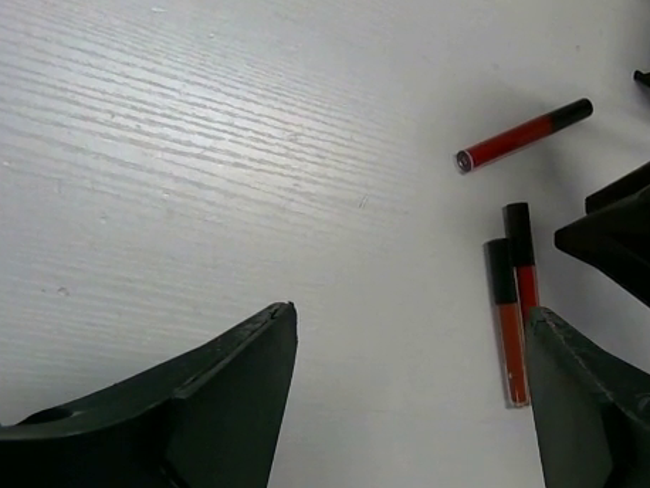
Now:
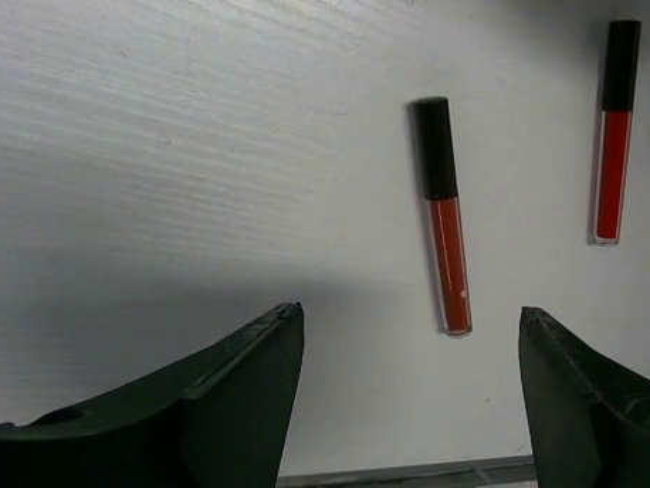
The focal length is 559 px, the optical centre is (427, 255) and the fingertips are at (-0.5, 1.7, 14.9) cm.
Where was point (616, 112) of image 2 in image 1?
[524, 266]
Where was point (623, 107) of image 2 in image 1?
[528, 261]
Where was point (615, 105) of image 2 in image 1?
[522, 261]
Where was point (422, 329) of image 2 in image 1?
[392, 447]
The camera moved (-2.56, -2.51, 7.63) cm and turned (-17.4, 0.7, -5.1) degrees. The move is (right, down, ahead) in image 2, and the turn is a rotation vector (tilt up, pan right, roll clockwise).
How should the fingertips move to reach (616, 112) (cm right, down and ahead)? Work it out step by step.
Same point in image 1: (524, 266)
Lens distortion: small
With the camera's turn undone = (524, 266) rotated by (17.4, -0.7, 5.1) degrees = (527, 101)
Shift in x = 527 - 616 = -89 px
Pixels from centre = 527 - 427 = 100 px
Depth = (focal length × move right - pixels from centre × move ahead) / shift = (559 × (-2.56) - 100 × 7.63) / (-89) = (-1431.04 - 763) / (-89) = -2194.04 / (-89) = 24.7 cm
Right of the camera = (x - centre x) × depth / focal length = (616 - 427) × 24.7 / 559 = 8.4 cm
Down from the camera = (y - centre y) × depth / focal length = (112 - 255) × 24.7 / 559 = -6.3 cm
From the fingertips = (right, down, depth) - fingertips = (8.4, -6.3, 24.7) - (-0.5, 1.7, 14.9) = (8.9, -8.0, 9.8) cm
Would the fingertips close on that exact spot? no
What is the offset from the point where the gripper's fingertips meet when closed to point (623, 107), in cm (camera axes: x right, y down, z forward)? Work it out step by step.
Same point in image 1: (528, 261)
Lens distortion: small
With the camera's turn undone = (528, 261) rotated by (17.4, -0.7, 5.1) degrees = (532, 96)
Shift in x = 532 - 623 = -91 px
Pixels from centre = 532 - 427 = 105 px
Depth = (focal length × move right - pixels from centre × move ahead) / shift = (559 × (-2.56) - 105 × 7.63) / (-91) = (-1431.04 - 801.15) / (-91) = -2232.19 / (-91) = 24.5 cm
Right of the camera = (x - centre x) × depth / focal length = (623 - 427) × 24.5 / 559 = 8.6 cm
Down from the camera = (y - centre y) × depth / focal length = (107 - 255) × 24.5 / 559 = -6.5 cm
From the fingertips = (right, down, depth) - fingertips = (8.6, -6.5, 24.5) - (-0.5, 1.7, 14.9) = (9.1, -8.2, 9.6) cm
Would the fingertips close on that exact spot? no
